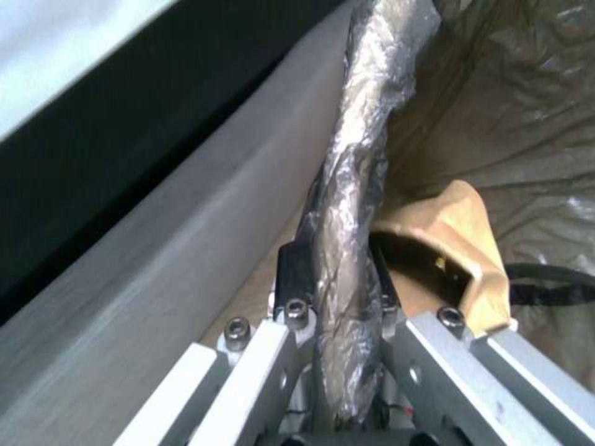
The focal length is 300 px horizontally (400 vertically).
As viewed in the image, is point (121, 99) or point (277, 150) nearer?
point (121, 99)

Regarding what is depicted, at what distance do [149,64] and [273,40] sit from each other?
0.134m

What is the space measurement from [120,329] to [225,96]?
175 millimetres

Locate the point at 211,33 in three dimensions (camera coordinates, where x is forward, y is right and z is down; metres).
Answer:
(0.223, -0.062, -0.106)

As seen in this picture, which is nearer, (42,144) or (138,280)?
(42,144)

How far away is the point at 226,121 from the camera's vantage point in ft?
0.902

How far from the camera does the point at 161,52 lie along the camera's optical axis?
0.641ft

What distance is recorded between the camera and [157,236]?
9.72 inches

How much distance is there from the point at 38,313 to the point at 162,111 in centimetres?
12.5

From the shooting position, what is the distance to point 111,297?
23.2 centimetres

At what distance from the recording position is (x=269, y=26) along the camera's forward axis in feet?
0.908

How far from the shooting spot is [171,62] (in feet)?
0.671

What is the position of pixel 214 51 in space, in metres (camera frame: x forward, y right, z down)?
(0.233, -0.062, -0.100)

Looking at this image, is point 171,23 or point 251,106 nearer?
point 171,23

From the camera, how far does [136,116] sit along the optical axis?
199mm

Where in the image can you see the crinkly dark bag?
(350, 205)

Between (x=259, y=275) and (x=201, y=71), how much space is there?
0.259 m

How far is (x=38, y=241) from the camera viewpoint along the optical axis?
0.178 meters
